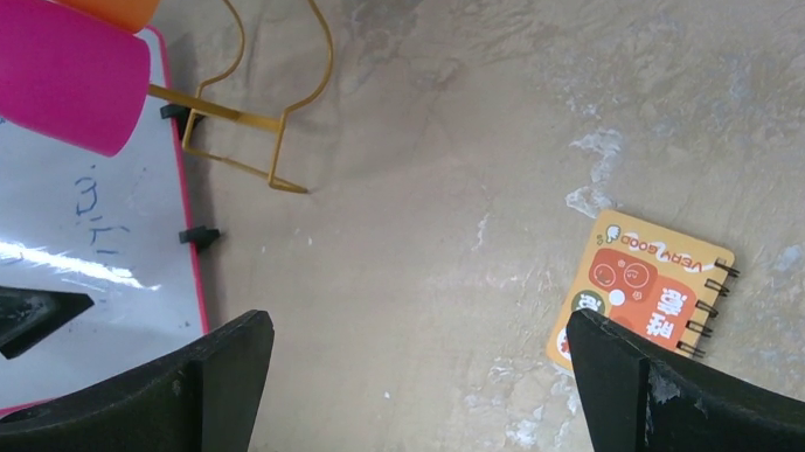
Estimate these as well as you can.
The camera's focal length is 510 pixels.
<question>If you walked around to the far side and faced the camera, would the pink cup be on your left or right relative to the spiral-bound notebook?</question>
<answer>Right.</answer>
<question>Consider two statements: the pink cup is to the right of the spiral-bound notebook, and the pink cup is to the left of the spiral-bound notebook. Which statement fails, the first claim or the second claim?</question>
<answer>The first claim.</answer>
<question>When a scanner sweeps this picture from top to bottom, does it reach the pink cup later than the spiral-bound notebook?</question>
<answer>No.</answer>
